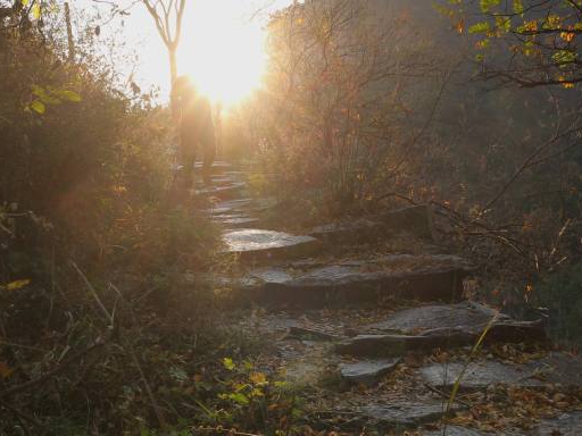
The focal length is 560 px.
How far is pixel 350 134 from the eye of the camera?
8.78 m

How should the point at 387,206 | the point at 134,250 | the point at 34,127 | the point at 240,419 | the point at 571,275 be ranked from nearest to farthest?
the point at 240,419
the point at 34,127
the point at 134,250
the point at 387,206
the point at 571,275

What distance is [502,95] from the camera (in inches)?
1328

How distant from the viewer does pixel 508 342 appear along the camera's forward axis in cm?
507

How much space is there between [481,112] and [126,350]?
3312cm

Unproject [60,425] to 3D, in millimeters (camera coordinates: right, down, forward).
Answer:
(-1240, 1119, 2937)

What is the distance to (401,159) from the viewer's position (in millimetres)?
8873

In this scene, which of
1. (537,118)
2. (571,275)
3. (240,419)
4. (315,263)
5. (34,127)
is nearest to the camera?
(240,419)

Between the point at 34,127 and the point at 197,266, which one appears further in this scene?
the point at 197,266

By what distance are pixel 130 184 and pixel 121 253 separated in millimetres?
1137

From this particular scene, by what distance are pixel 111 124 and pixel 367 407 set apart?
3269 mm

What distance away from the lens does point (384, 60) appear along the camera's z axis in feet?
29.4

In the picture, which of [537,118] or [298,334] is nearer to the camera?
[298,334]

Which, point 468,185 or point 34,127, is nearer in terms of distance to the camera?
point 34,127

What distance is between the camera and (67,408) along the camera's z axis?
318 cm

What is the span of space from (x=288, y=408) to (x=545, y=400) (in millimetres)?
1841

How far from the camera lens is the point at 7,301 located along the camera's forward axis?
11.0ft

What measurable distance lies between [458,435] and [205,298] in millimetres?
2300

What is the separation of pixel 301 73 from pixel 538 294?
15.1m

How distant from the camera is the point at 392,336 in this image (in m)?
4.75

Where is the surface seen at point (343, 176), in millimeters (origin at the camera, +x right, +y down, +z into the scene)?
(772, -610, 8266)

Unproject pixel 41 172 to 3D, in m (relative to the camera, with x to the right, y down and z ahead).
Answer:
(-2.00, -0.37, 4.36)

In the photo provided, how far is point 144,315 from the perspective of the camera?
14.5ft
